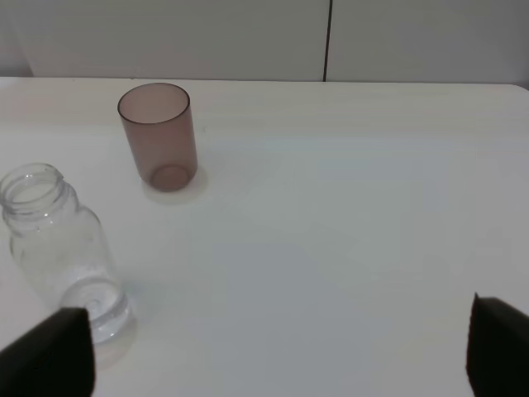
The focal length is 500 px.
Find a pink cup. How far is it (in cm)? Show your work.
Location: (159, 137)
Opposite edges: (151, 84), (164, 191)
Size in pixels = √((164 − 151)² + (191 − 84)²) = 108 px
Actual size ≈ 11.3 cm
Depth = focal length × actual size ÷ size in pixels = 500 × 11.3 ÷ 108 = 52.3 cm
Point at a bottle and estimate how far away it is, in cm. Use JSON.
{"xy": [62, 247], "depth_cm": 35.3}
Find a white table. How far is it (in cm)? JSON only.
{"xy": [347, 247], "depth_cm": 48.3}
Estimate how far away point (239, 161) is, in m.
0.578
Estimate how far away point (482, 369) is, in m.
0.109
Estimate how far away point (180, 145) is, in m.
0.506
